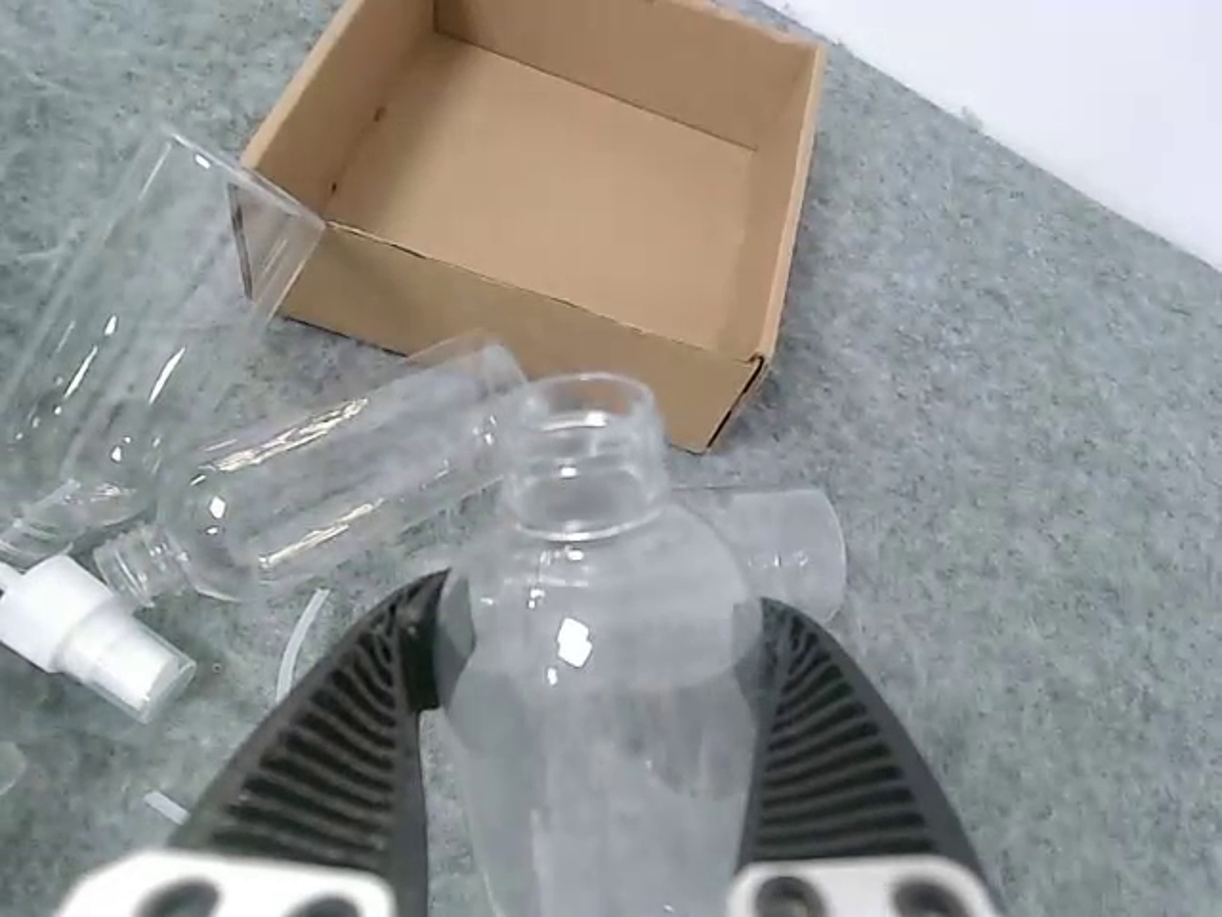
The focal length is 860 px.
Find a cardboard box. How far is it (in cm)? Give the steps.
Pixel: (516, 316)
Endpoints: (289, 90), (791, 256)
Size in pixels = sqrt((791 - 289)^2 + (256 - 90)^2) = 529 px
True size ≈ 15.5 cm
Depth = focal length * true size / size in pixels = 860 * 15.5 / 529 = 25.2 cm
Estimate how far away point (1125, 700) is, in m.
0.281
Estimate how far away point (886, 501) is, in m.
0.297
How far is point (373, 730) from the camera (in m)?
0.099
